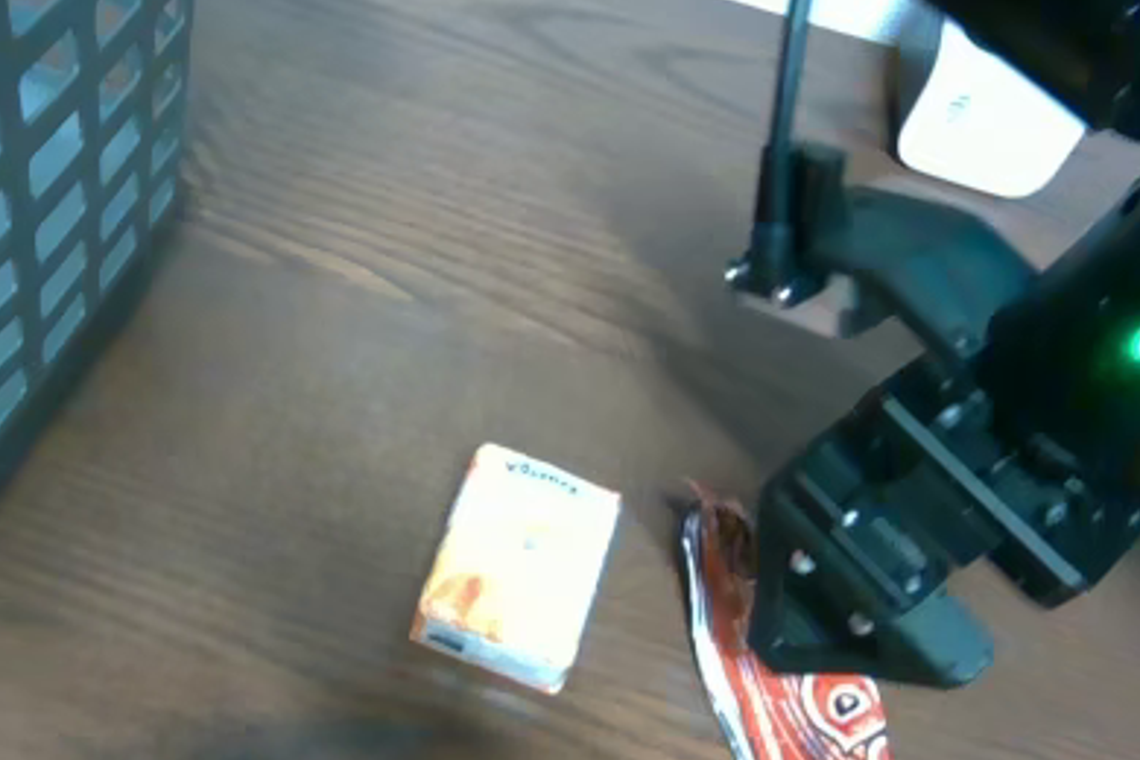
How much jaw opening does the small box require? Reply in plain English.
To fit around the small box, the fingers should spread 5.1 cm.
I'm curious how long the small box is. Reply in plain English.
In real life, the small box is about 7.4 cm long.
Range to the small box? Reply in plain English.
Along the camera's viewing axis, the small box is 30.4 cm out.
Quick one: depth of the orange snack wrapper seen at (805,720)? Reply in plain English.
The orange snack wrapper seen at (805,720) sits 30.8 cm from the camera.
